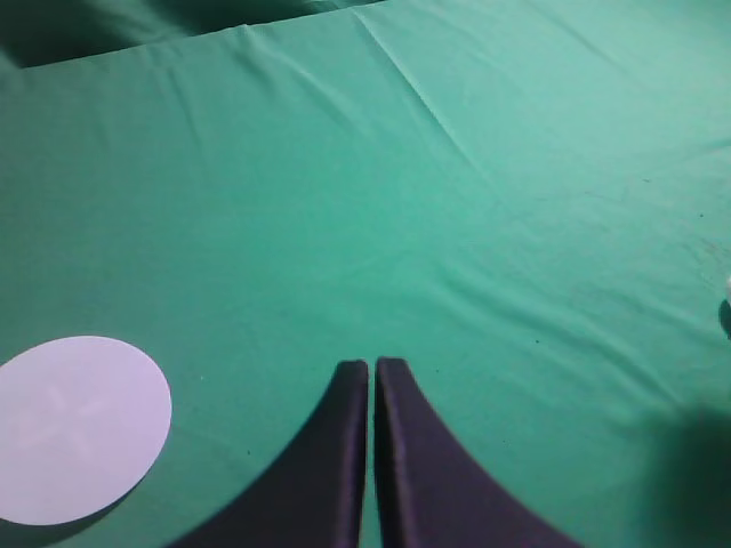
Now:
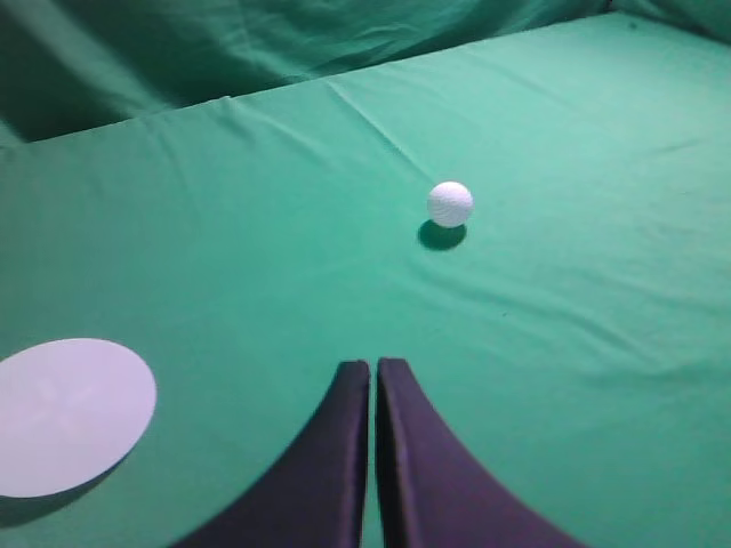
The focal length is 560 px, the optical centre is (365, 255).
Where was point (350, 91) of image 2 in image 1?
[382, 30]
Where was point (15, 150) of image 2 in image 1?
[8, 76]
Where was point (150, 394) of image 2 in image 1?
[165, 406]
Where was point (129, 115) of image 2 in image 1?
[135, 42]
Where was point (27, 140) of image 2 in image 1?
[22, 66]
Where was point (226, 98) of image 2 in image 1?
[243, 27]
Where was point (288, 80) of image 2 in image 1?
[312, 7]
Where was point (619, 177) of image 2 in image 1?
[671, 176]
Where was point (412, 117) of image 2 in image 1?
[450, 72]
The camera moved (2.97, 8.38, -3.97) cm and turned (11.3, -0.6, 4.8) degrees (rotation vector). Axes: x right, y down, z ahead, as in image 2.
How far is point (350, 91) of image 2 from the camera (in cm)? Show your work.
In image 1: (382, 30)
Lens distortion: small
With the camera's turn undone = (382, 30) rotated by (-11.3, 0.6, -4.8) degrees = (373, 149)
Parallax in y = 149 - 91 = 58 px
Pixels from centre = 149 - 255 = -106 px
Depth = (focal length * move down - pixels from centre * move ahead) / parallax = (560 * 8.38 - (-106) * (-3.97)) / 58 = (4692.8 - 420.82) / 58 = 4271.98 / 58 = 73.7 cm
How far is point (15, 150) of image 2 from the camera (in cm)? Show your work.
In image 1: (8, 76)
Lens distortion: small
With the camera's turn undone = (8, 76) rotated by (-11.3, 0.6, -4.8) degrees = (20, 221)
Parallax in y = 221 - 150 = 71 px
Pixels from centre = 221 - 255 = -34 px
Depth = (focal length * move down - pixels from centre * move ahead) / parallax = (560 * 8.38 - (-34) * (-3.97)) / 71 = (4692.8 - 134.98) / 71 = 4557.82 / 71 = 64.2 cm
